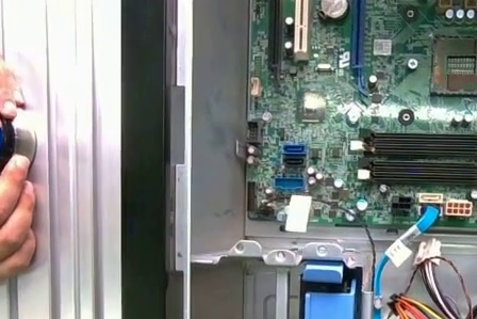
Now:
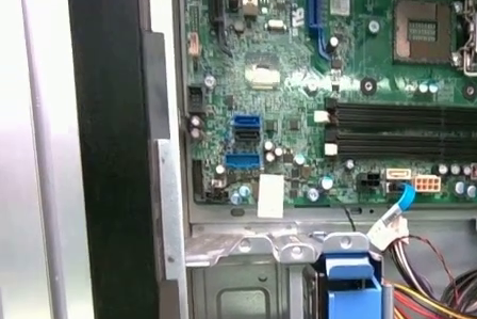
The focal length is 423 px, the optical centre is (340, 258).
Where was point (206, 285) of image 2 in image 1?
[255, 291]
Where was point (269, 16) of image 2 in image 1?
[319, 60]
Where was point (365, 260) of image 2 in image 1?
[340, 267]
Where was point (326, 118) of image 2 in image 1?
[361, 147]
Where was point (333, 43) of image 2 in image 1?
[372, 80]
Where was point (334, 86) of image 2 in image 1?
[374, 118]
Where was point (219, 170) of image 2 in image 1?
[268, 191]
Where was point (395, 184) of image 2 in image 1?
[426, 207]
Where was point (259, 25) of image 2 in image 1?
[310, 68]
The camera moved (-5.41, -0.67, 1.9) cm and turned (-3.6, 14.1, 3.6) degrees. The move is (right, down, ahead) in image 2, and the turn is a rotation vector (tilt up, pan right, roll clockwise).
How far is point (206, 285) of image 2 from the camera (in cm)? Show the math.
Same point in image 1: (255, 291)
Lens distortion: small
Corrected for the turn = (255, 291) rotated by (3.6, -14.1, -3.6) degrees = (141, 275)
Shift in x = 141 − 206 = -65 px
Pixels from centre = 141 − 340 = -199 px
Depth = (focal length × move right − pixels from centre × move ahead) / shift = (423 × (-5.41) − (-199) × 1.9) / (-65) = (-2288.43 − (-378.1)) / (-65) = -1910.33 / (-65) = 29.4 cm
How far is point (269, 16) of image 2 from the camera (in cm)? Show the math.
Same point in image 1: (319, 60)
Lens distortion: small
Corrected for the turn = (319, 60) rotated by (3.6, -14.1, -3.6) degrees = (194, 21)
Shift in x = 194 − 269 = -75 px
Pixels from centre = 194 − 340 = -146 px
Depth = (focal length × move right − pixels from centre × move ahead) / shift = (423 × (-5.41) − (-146) × 1.9) / (-75) = (-2288.43 − (-277.4)) / (-75) = -2011.03 / (-75) = 26.8 cm
